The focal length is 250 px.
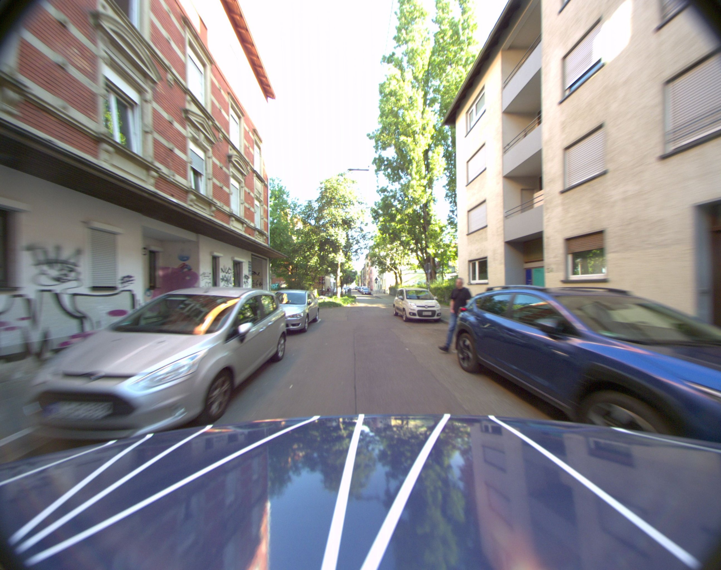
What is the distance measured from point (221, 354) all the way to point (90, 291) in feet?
14.6

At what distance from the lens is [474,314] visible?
4606 mm

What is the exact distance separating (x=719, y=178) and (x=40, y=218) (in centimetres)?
1204

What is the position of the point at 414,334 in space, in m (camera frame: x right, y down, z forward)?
(1.80, 1.59, 8.70)

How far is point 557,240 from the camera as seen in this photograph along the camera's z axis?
7.95 meters

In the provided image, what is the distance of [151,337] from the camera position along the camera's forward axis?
140 inches

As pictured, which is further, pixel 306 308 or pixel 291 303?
pixel 291 303

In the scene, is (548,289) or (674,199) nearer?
(674,199)

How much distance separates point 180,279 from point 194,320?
5520mm

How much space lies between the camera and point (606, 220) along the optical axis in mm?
6428

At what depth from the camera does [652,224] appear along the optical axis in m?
5.46

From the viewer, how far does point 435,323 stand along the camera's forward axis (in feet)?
37.2

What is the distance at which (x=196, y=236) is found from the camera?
349 inches

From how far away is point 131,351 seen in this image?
2.91m

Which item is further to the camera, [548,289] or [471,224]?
[471,224]

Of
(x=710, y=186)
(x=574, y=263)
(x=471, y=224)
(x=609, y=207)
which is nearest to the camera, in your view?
(x=710, y=186)

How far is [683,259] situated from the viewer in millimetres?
4959

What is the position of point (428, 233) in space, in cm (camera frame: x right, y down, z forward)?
(657, -532, 2484)

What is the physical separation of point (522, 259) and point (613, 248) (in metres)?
4.48

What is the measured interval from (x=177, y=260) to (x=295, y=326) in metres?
4.90

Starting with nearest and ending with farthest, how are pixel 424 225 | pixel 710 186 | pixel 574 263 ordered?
pixel 710 186
pixel 574 263
pixel 424 225

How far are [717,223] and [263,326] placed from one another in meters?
8.61

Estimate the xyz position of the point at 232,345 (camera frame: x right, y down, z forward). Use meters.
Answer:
(-1.79, 0.80, 3.51)
